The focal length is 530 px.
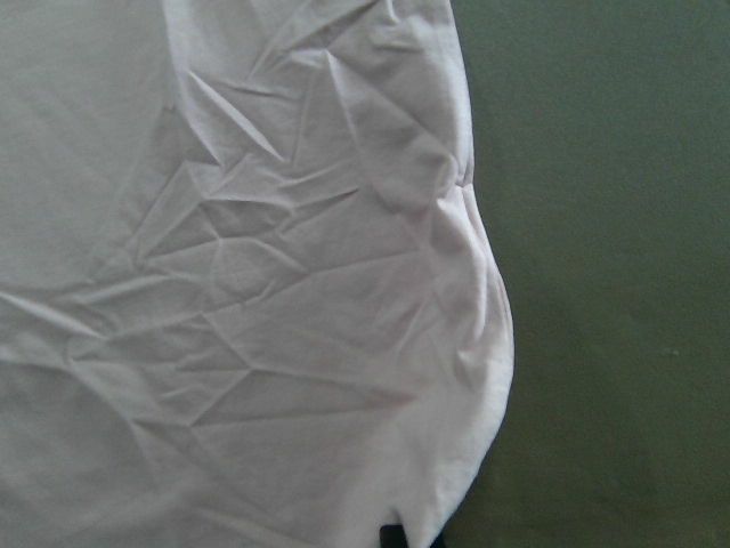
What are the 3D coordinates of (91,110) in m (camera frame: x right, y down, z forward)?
(-0.106, -0.062, 0.202)

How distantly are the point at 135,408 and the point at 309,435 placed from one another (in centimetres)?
6.3

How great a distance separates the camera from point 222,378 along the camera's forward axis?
0.610ft

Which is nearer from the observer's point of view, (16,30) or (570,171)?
(570,171)

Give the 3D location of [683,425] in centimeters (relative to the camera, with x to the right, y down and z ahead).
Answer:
(10.3, 5.0, 17.0)

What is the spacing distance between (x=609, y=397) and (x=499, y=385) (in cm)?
4.1

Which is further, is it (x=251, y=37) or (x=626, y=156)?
(x=251, y=37)

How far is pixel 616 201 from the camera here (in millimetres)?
181

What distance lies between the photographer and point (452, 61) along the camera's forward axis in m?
0.187

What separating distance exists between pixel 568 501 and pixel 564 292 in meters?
0.068

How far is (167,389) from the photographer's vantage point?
18.7 cm

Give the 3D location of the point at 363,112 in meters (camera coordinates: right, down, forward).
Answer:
(-0.001, -0.058, 0.192)

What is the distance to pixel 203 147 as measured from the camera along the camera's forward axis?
0.651 ft

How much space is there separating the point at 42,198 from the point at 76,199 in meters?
0.015

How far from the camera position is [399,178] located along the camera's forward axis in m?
0.187

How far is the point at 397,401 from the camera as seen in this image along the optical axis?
177mm

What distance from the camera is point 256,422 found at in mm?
184

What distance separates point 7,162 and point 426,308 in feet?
0.566

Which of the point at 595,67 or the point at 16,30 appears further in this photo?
the point at 16,30

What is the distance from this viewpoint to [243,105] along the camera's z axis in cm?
20.1

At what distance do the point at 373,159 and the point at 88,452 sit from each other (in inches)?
5.74
